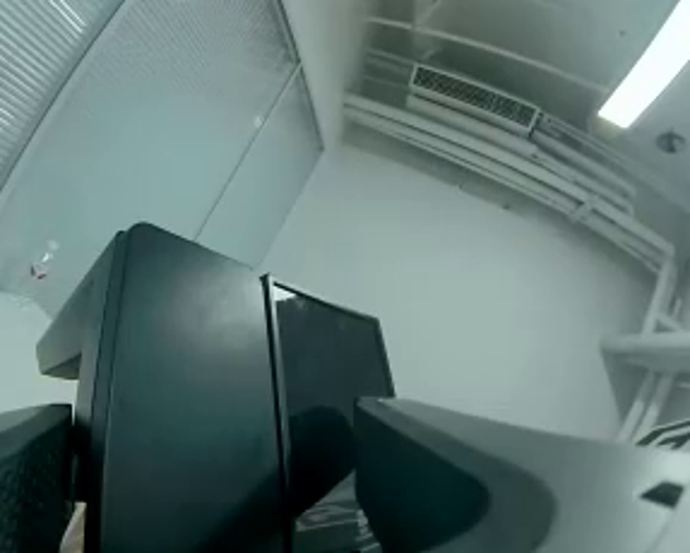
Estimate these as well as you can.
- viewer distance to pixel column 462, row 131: 265 cm
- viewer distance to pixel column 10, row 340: 65 cm
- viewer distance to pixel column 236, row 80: 147 cm
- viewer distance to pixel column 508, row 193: 319 cm
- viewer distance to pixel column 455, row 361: 283 cm
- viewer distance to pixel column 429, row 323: 287 cm
